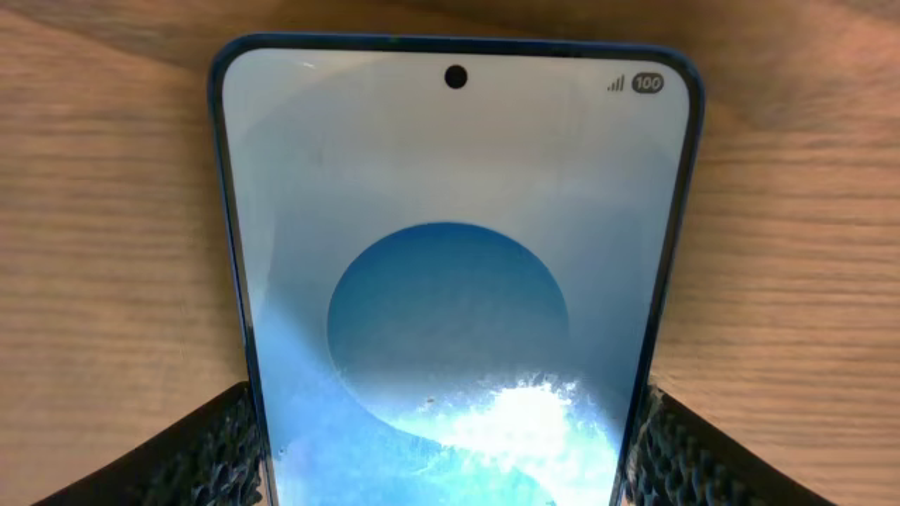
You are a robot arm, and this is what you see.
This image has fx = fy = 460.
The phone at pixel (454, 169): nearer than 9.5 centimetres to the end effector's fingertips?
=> yes
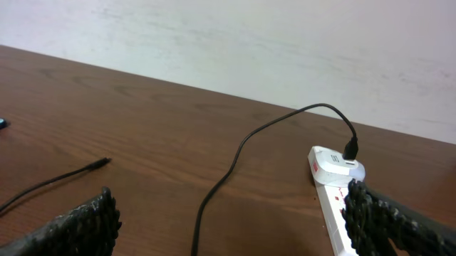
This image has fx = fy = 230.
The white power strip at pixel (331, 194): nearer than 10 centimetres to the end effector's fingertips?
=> no
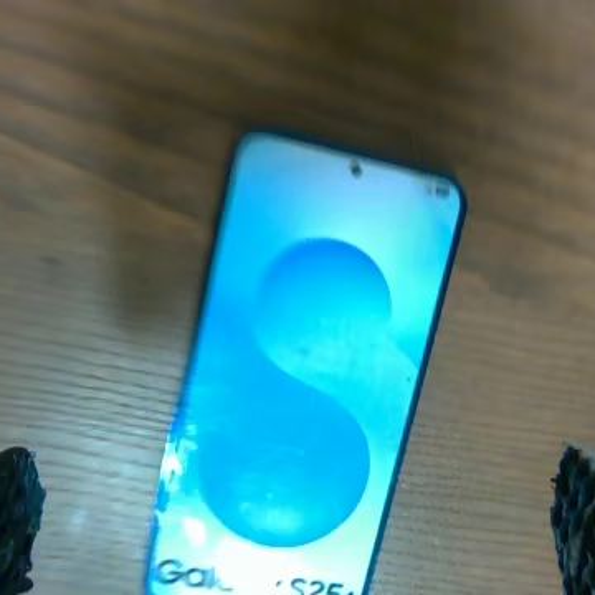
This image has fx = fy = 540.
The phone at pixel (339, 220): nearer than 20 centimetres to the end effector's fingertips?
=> yes
